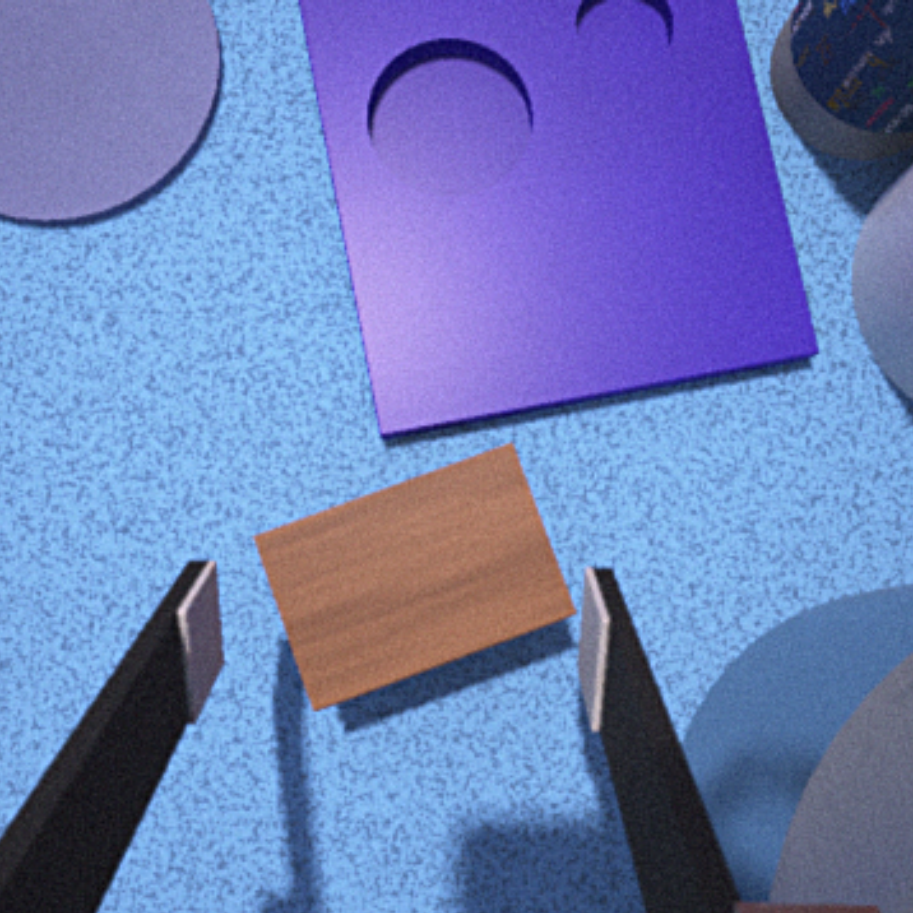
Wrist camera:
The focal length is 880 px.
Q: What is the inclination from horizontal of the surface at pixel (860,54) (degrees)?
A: 90
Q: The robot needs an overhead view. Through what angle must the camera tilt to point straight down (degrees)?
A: 8
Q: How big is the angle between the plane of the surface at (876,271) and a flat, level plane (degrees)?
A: 88
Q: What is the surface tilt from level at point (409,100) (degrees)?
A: 0
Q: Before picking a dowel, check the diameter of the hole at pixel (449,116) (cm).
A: 4.5
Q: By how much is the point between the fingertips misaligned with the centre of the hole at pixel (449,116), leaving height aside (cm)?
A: 13.0
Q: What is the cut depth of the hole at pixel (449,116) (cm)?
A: 0.7
